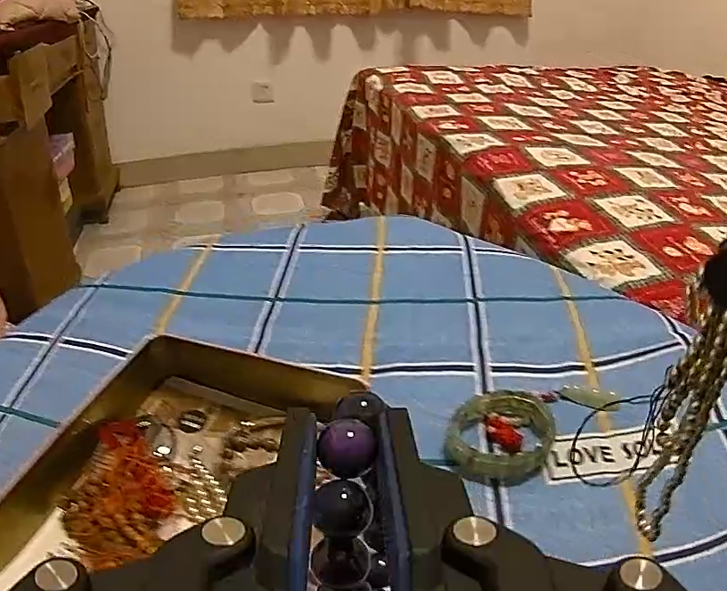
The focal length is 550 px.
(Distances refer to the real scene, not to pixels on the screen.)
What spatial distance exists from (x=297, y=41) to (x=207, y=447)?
208.1cm

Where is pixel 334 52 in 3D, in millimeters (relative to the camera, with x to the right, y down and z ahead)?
(-114, -1006, 2114)

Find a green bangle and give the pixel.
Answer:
(502, 433)

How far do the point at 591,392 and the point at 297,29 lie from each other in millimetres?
2073

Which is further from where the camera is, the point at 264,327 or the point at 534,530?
the point at 264,327

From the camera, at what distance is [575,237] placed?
565 millimetres

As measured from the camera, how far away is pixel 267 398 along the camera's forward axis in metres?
0.328

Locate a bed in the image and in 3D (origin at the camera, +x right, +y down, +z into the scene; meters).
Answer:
(647,168), at (0.423, -0.186, 0.722)

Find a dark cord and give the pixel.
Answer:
(575, 455)

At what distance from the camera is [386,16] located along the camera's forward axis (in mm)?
2072

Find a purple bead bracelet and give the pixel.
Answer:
(347, 508)

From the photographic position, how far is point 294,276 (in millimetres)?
456

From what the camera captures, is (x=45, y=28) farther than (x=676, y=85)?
No

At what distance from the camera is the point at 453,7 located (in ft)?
6.632

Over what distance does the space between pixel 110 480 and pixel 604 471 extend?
0.896 ft

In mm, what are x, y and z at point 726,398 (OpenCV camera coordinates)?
(243, 69, 303)

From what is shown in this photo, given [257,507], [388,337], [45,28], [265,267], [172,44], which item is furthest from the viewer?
[172,44]

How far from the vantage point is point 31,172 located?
1.101 m

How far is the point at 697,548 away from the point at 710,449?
73mm

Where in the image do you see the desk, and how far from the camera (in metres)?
(425,293), 0.434 metres

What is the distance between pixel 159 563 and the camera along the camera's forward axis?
70 mm

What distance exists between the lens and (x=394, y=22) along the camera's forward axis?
2097 mm
